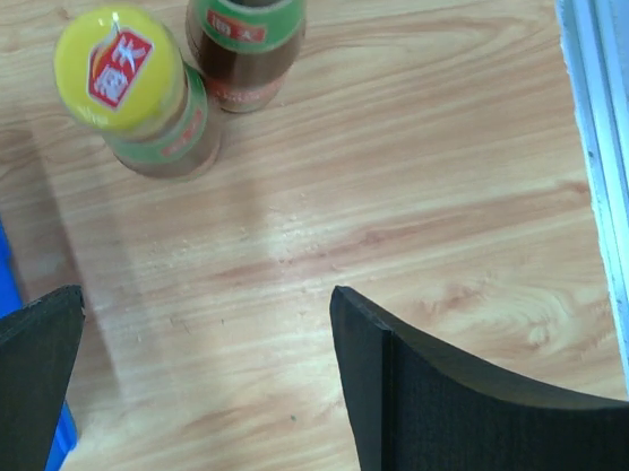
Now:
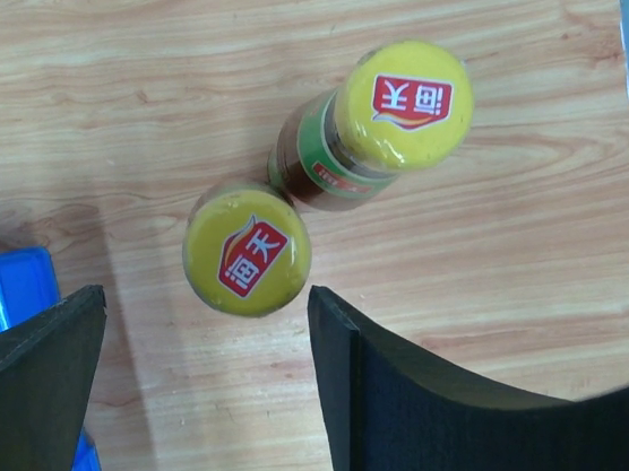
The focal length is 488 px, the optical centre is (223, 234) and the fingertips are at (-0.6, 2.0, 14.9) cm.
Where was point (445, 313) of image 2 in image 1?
[386, 205]
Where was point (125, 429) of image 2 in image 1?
[82, 354]
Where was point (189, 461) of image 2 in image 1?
[150, 376]
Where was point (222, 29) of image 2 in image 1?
out of view
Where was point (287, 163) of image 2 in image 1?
[196, 42]
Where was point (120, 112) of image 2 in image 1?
[42, 31]
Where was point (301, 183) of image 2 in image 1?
[215, 60]
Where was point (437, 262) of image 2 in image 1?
[376, 154]
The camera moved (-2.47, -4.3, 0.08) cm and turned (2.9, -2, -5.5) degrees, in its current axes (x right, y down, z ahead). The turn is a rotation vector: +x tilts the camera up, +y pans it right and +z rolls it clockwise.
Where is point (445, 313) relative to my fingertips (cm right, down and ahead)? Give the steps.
In image 1: (386, 205)
Lens distortion: small
Corrected for the turn = (386, 205) rotated by (-2.9, 2, 5.5) degrees = (406, 246)
Parallax in y = 246 - 313 = -67 px
Pixels from centre = 246 - 234 = 12 px
Depth = (focal length * move down - pixels from centre * move ahead) / parallax = (488 * (-4.3) - 12 * 0.08) / (-67) = (-2098.4 - 0.96) / (-67) = -2099.36 / (-67) = 31.3 cm
Right of the camera = (x - centre x) * depth / focal length = (445 - 223) * 31.3 / 488 = 14.2 cm
Down from the camera = (y - centre y) * depth / focal length = (313 - 234) * 31.3 / 488 = 5.1 cm
Offset = (right, down, depth) - fingertips = (14.2, 5.1, 31.3) - (-0.6, 2.0, 14.9) = (14.8, 3.1, 16.4) cm
Is that point where the fingertips would close? no
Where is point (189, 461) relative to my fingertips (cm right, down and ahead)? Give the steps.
In image 1: (150, 376)
Lens distortion: small
Corrected for the turn = (150, 376) rotated by (-2.9, 2, 5.5) degrees = (152, 395)
Parallax in y = 395 - 461 = -66 px
Pixels from centre = 395 - 234 = 161 px
Depth = (focal length * move down - pixels from centre * move ahead) / parallax = (488 * (-4.3) - 161 * 0.08) / (-66) = (-2098.4 - 12.88) / (-66) = -2111.28 / (-66) = 32.0 cm
Right of the camera = (x - centre x) * depth / focal length = (189 - 223) * 32.0 / 488 = -2.2 cm
Down from the camera = (y - centre y) * depth / focal length = (461 - 234) * 32.0 / 488 = 14.9 cm
Offset = (right, down, depth) - fingertips = (-2.2, 14.9, 32.0) - (-0.6, 2.0, 14.9) = (-1.6, 12.9, 17.1) cm
Is that point where the fingertips would close? no
